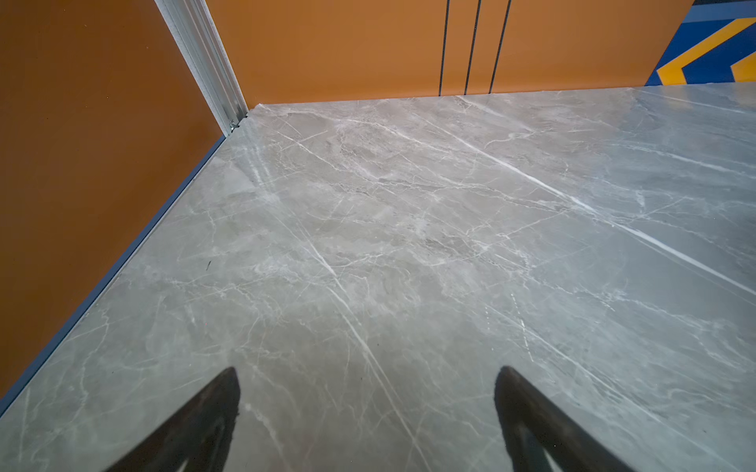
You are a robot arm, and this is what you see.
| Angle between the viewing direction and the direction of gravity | 42 degrees |
